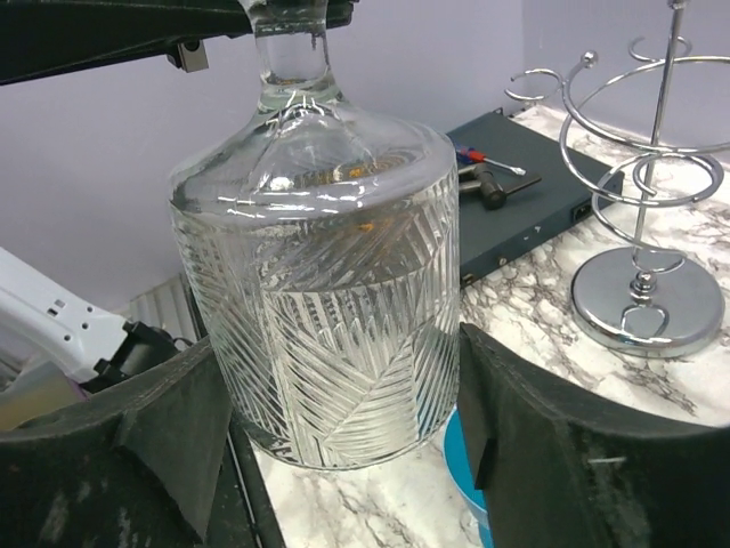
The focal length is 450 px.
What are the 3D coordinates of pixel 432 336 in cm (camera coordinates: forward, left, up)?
(9.9, -1.4, -1.3)

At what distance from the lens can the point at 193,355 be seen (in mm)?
118

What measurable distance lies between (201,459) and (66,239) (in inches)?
26.46

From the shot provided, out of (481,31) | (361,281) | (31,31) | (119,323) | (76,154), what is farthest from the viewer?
(481,31)

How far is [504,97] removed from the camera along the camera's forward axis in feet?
2.865

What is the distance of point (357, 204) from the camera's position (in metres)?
0.078

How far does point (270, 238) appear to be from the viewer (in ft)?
0.259

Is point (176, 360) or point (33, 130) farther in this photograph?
point (33, 130)

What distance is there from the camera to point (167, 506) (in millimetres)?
95

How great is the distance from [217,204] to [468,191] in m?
0.568

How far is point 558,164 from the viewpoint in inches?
24.69

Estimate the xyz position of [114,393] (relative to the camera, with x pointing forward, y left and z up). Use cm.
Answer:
(9.3, 5.3, -2.4)

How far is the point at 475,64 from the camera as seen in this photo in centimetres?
80.2

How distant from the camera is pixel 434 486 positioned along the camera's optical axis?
1.368ft

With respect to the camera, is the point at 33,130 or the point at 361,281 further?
the point at 33,130

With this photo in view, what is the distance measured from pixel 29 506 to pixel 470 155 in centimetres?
68.5

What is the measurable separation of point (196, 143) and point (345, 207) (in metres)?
0.646
